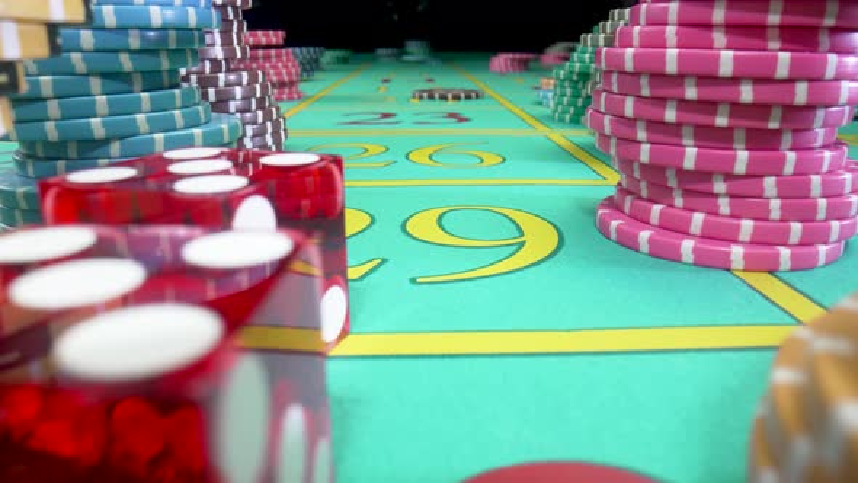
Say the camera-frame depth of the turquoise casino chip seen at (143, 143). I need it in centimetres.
The turquoise casino chip seen at (143, 143) sits about 17.0 centimetres away.
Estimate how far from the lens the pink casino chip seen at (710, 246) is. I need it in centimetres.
15.9 centimetres.
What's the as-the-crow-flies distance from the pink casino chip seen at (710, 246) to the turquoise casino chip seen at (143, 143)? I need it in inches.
I'd say 3.9 inches.
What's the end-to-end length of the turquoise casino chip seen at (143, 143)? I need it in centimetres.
About 3.8 centimetres, I think.
